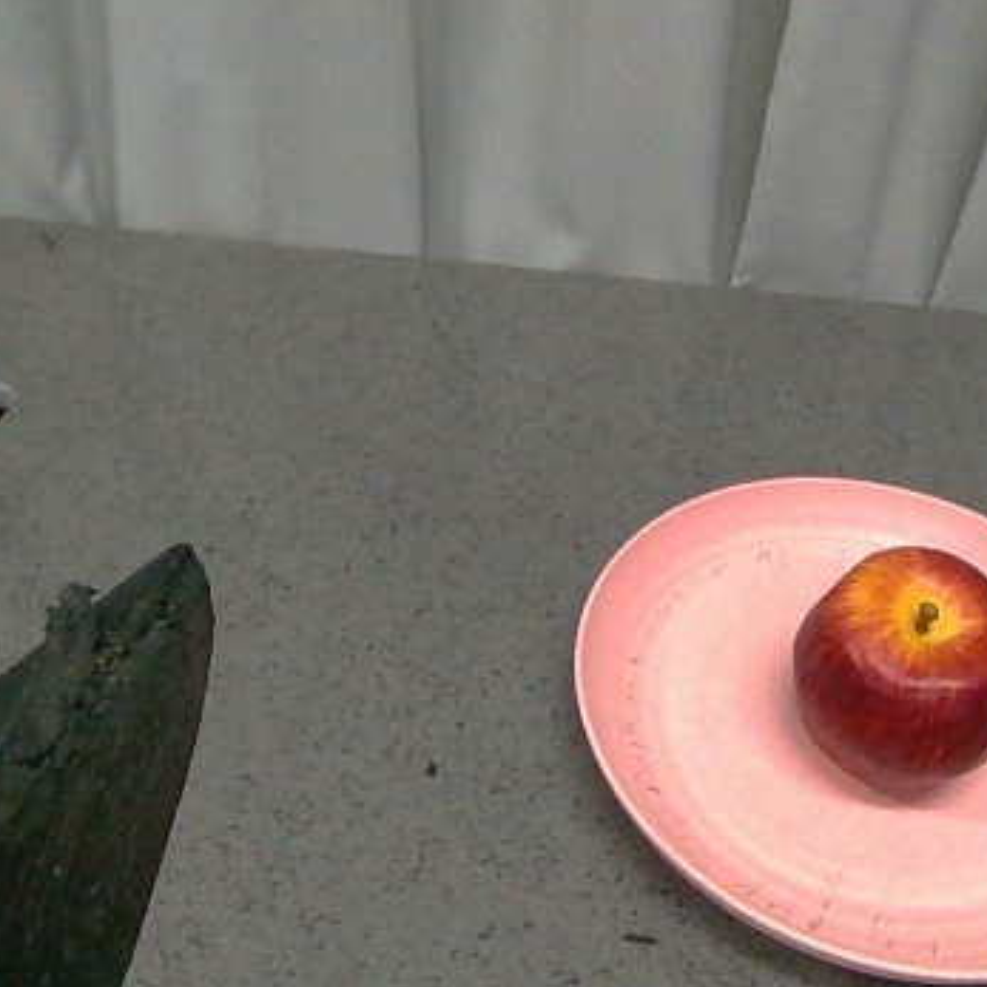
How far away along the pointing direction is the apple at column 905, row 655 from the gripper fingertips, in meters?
about 0.202 meters
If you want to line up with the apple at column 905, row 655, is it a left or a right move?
right
